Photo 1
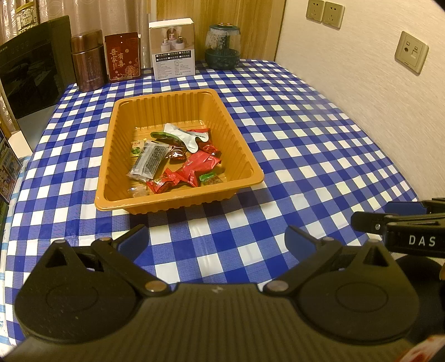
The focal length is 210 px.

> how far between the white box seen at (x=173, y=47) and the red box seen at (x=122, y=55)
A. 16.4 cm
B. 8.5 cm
A
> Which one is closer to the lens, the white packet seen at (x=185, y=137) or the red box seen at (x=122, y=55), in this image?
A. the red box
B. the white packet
B
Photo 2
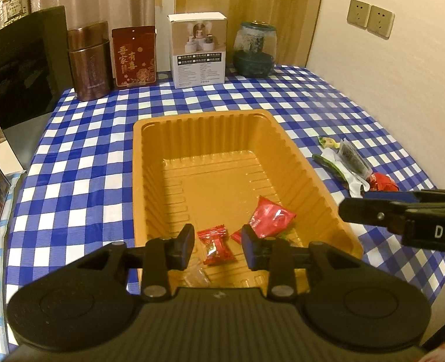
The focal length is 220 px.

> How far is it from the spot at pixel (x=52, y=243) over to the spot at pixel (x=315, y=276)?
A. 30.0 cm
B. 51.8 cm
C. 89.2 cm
A
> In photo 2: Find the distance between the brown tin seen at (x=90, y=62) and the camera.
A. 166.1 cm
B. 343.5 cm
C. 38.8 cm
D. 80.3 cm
C
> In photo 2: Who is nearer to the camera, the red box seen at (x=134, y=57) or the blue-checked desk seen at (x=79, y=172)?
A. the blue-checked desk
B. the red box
A
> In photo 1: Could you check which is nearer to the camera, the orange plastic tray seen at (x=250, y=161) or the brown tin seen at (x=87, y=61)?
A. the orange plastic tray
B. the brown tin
A
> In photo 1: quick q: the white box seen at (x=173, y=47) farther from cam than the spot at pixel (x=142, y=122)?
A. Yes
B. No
A
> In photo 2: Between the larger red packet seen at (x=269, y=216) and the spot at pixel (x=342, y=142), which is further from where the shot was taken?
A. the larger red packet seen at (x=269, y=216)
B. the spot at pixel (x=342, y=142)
B
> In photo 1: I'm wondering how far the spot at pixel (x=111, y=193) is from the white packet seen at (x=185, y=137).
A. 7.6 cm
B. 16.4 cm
B
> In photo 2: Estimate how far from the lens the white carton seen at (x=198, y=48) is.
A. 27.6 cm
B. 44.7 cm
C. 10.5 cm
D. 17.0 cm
B
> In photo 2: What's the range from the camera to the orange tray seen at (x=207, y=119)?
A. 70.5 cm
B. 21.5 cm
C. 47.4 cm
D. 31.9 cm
D
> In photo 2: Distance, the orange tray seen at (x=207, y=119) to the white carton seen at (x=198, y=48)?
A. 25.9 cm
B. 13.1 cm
A
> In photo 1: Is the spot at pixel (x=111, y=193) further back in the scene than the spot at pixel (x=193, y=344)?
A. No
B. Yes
B
